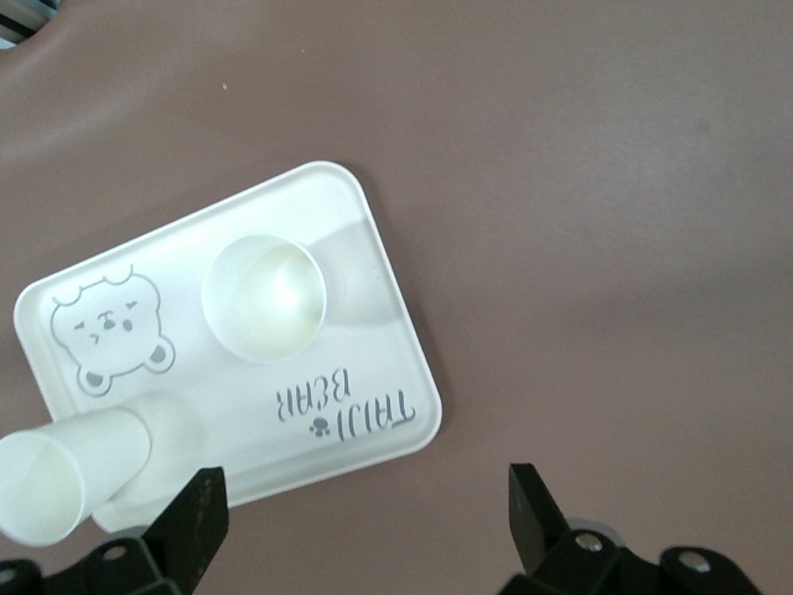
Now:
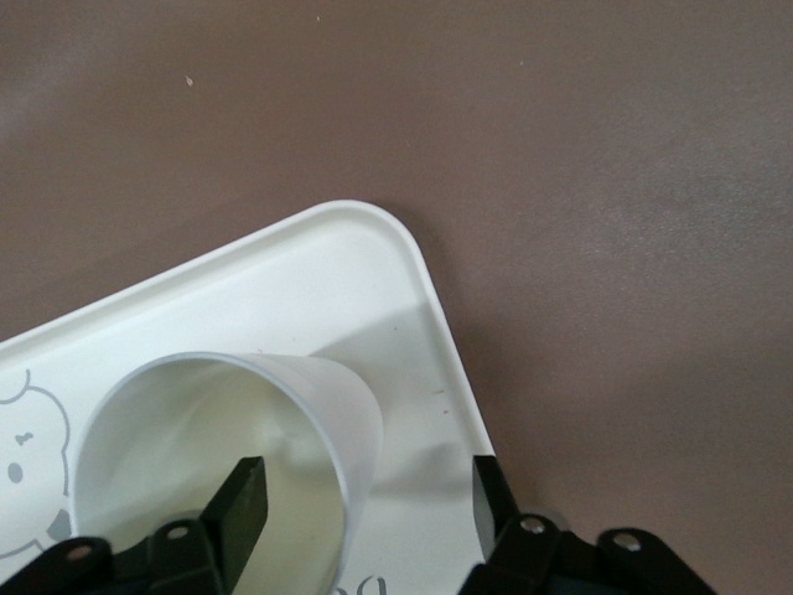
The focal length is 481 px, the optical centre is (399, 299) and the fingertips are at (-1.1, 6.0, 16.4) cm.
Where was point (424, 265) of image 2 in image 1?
[364, 198]
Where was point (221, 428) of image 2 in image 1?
[257, 286]
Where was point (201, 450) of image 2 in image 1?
[246, 302]
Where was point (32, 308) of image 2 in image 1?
[130, 227]
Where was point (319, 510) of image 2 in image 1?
[310, 330]
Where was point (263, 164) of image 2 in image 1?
[272, 139]
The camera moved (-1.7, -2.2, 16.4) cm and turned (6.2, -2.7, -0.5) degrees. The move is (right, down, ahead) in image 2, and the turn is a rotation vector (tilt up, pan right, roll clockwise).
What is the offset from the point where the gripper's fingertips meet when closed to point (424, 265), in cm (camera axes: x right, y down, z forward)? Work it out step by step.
In image 1: (364, 198)
Lens distortion: small
Without the rotation = (364, 198) rotated by (-6.2, 2.7, 0.5) degrees = (388, 251)
Disparity in x = 388 - 424 = -36 px
Pixels from centre = 388 - 399 = -11 px
Depth = (focal length * move right - pixels from centre * move ahead) / disparity = (481 * (-1.7) - (-11) * 16.4) / (-36) = (-817.7 - (-180.4)) / (-36) = -637.3 / (-36) = 17.7 cm
Right of the camera = (x - centre x) * depth / focal length = (424 - 399) * 17.7 / 481 = 0.9 cm
Down from the camera = (y - centre y) * depth / focal length = (265 - 299) * 17.7 / 481 = -1.3 cm
Offset = (right, down, depth) - fingertips = (0.9, -1.3, 17.7) - (-1.1, 6.0, 16.4) = (2.0, -7.3, 1.3) cm
Is that point where the fingertips would close? no
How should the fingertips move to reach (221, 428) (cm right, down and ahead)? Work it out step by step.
In image 1: (257, 286)
Lens distortion: small
Without the rotation = (257, 286) rotated by (-6.2, 2.7, 0.5) degrees = (281, 337)
Disparity in y = 337 - 428 = -91 px
Pixels from centre = 337 - 299 = 38 px
Depth = (focal length * move down - pixels from centre * move ahead) / disparity = (481 * (-2.2) - 38 * 16.4) / (-91) = (-1058.2 - 623.2) / (-91) = -1681.4 / (-91) = 18.5 cm
Right of the camera = (x - centre x) * depth / focal length = (221 - 399) * 18.5 / 481 = -6.8 cm
Down from the camera = (y - centre y) * depth / focal length = (428 - 299) * 18.5 / 481 = 5.0 cm
Offset = (right, down, depth) - fingertips = (-6.8, 5.0, 18.5) - (-1.1, 6.0, 16.4) = (-5.7, -1.0, 2.1) cm
Is that point where the fingertips would close? no
